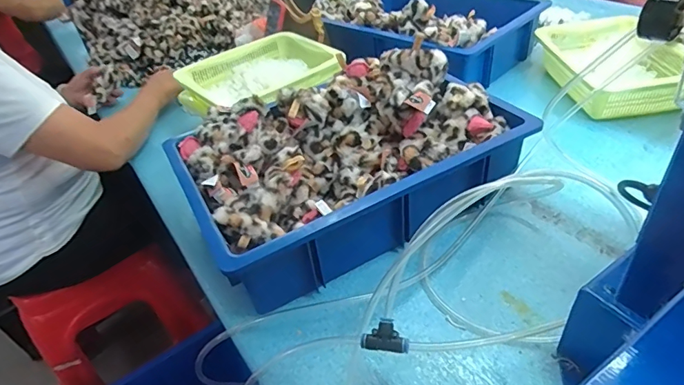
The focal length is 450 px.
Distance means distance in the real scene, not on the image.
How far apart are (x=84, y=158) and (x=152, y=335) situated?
3.199 ft

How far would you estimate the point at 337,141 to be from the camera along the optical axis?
67.9cm

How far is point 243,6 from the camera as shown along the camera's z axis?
134.4 cm

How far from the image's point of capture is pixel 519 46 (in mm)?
952

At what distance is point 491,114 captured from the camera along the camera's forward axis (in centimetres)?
61.6

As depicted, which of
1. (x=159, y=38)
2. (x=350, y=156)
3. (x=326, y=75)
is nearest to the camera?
(x=350, y=156)

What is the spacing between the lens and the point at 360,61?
725 millimetres

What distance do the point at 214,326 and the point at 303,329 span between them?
65.6cm

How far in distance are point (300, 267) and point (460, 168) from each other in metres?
0.232

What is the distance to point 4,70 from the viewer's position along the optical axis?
729 mm

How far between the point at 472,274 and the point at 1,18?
1.974 meters

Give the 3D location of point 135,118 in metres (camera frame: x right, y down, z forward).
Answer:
(-0.400, -0.144, 0.871)

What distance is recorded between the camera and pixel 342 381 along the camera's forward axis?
0.467m

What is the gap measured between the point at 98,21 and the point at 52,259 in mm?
771

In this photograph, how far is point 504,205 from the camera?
62.8 centimetres

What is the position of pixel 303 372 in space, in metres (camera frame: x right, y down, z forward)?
(-0.041, 0.192, 0.477)

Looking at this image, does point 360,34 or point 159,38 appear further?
point 159,38

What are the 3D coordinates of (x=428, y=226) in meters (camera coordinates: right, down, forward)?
(0.090, 0.035, 0.466)

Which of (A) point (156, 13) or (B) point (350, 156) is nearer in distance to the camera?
(B) point (350, 156)

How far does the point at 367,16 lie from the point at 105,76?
59.5cm

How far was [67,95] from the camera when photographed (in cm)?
104.9

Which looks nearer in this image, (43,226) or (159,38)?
(43,226)

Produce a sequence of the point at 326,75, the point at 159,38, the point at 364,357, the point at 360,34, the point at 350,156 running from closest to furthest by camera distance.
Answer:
1. the point at 364,357
2. the point at 350,156
3. the point at 326,75
4. the point at 360,34
5. the point at 159,38
